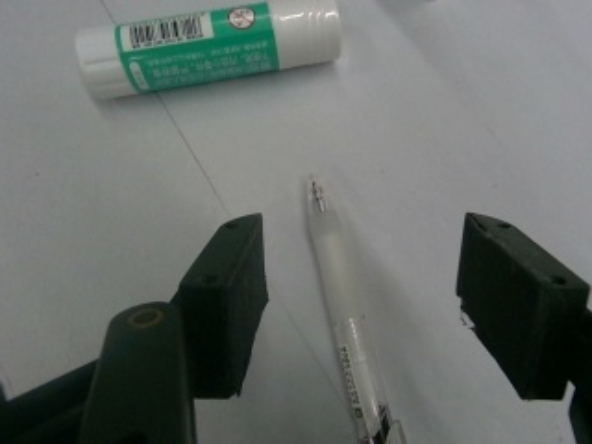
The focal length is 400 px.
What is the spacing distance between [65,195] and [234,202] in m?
0.07

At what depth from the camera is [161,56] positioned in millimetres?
150

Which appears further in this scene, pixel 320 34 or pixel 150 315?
pixel 320 34

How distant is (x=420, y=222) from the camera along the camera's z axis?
0.504 feet

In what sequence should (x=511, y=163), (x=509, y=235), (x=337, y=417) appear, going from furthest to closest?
1. (x=511, y=163)
2. (x=337, y=417)
3. (x=509, y=235)

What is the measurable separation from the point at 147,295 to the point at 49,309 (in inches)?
1.38

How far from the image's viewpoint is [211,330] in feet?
0.24

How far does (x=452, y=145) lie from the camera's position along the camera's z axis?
161 mm

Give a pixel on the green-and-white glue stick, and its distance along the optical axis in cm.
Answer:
(208,47), 15.0 cm

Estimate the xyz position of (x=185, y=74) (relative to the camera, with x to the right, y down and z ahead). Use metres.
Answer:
(-0.041, -0.056, 0.156)

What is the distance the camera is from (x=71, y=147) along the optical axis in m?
0.17

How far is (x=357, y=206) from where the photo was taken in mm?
156

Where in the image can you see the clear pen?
[343,296]

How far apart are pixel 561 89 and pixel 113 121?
0.19m

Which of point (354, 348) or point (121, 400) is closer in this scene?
point (121, 400)

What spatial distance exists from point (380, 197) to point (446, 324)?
5.4 cm

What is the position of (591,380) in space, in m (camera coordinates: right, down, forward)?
(0.049, 0.026, 0.062)

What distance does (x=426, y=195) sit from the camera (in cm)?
15.6

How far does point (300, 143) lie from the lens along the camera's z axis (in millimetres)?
163
